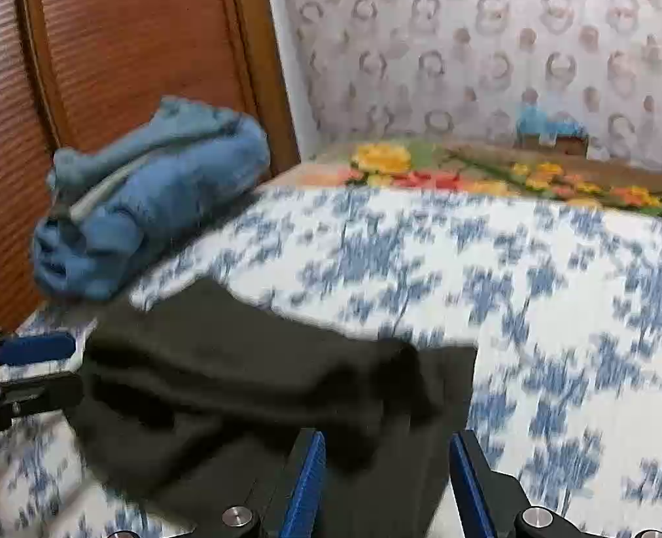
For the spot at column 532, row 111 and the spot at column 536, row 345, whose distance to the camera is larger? The spot at column 532, row 111
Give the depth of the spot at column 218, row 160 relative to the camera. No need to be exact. About 16 inches
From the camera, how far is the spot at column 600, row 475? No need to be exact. About 5 inches
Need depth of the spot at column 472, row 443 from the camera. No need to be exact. About 4 inches
